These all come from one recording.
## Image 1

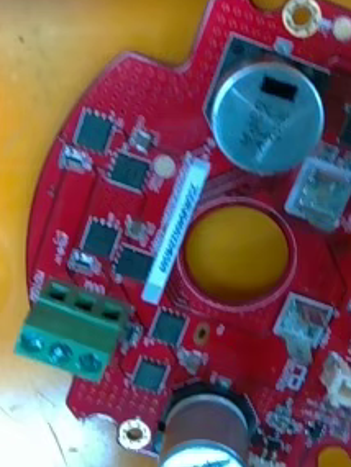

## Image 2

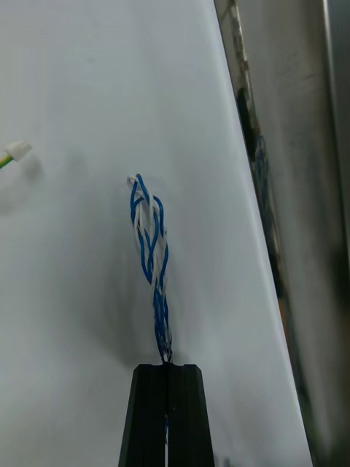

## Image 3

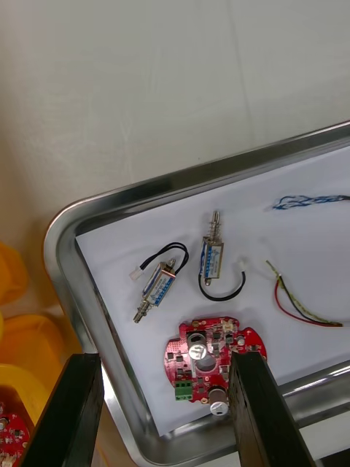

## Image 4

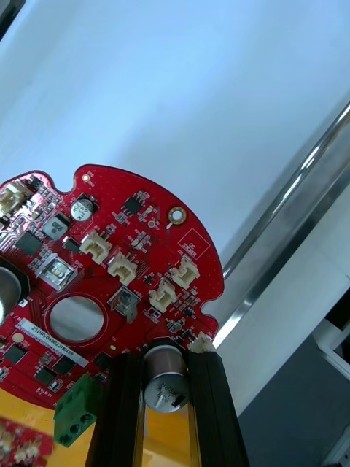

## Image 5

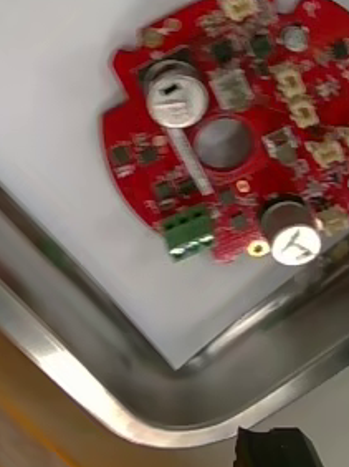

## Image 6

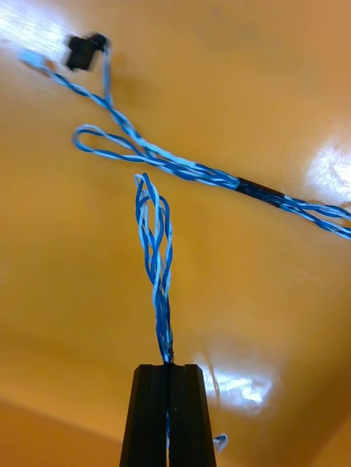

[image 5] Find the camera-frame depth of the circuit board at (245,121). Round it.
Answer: 8 in
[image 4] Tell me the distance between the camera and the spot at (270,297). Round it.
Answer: 10 in
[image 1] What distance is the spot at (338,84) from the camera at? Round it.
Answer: 4 in
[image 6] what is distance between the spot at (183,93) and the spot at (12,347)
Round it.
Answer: 6 in
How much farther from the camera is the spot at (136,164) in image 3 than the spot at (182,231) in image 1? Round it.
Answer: 4 in
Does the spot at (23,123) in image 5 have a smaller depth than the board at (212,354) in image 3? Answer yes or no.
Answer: yes
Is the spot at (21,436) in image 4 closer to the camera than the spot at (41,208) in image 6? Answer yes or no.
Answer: no
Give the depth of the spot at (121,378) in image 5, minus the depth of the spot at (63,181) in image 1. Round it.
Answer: 4 in
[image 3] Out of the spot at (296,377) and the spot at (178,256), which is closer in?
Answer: the spot at (178,256)
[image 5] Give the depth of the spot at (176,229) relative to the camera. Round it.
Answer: 8 in
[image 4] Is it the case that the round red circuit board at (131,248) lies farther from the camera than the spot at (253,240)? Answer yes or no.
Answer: no
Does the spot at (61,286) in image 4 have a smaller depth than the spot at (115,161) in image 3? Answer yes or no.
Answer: yes
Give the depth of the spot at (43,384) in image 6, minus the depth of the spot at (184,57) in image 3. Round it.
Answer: -2 in
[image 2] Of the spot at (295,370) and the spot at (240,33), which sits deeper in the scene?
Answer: the spot at (295,370)
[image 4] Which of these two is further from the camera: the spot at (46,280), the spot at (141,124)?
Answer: the spot at (141,124)
